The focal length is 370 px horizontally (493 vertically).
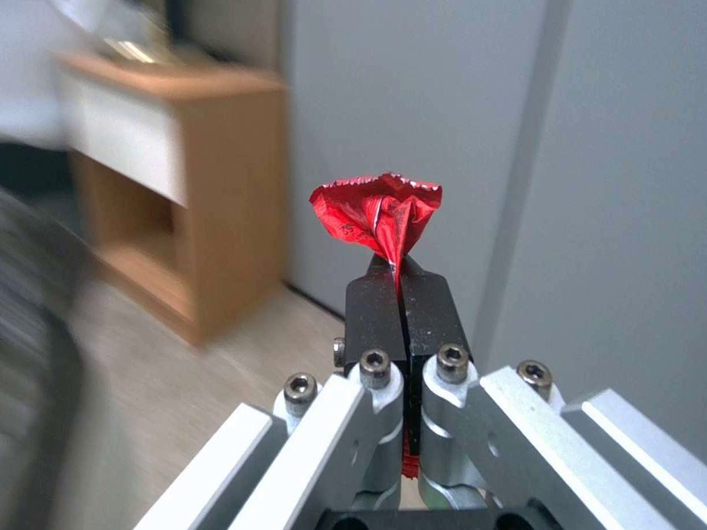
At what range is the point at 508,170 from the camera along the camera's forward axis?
620 mm

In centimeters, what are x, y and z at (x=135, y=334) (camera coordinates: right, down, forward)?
(-53.5, 12.8, 91.2)

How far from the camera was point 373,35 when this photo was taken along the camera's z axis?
0.680 meters

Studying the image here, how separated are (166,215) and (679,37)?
1170 millimetres

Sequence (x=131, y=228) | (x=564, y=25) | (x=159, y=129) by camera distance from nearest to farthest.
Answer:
(x=564, y=25) < (x=159, y=129) < (x=131, y=228)

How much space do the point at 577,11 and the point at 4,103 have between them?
986mm

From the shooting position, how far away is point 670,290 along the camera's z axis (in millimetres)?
535

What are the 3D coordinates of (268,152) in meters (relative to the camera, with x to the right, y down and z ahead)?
(-0.199, -0.201, 0.877)

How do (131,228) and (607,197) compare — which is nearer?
(607,197)

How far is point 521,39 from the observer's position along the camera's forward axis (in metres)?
0.534

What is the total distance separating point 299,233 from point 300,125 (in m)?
0.234

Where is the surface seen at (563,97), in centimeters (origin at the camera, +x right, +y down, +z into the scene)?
(30.4, -18.1, 52.7)

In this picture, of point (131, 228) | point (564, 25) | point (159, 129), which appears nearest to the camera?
point (564, 25)

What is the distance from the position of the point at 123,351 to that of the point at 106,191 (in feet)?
1.058

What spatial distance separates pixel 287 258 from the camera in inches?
41.13

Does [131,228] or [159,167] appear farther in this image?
[131,228]

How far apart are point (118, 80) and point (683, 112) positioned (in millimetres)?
897

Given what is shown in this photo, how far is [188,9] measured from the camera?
36.98 inches

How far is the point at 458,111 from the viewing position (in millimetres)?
633

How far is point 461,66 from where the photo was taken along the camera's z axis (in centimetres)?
60.2

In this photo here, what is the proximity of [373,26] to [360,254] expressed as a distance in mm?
406

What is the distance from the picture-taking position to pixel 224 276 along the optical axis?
2.813ft
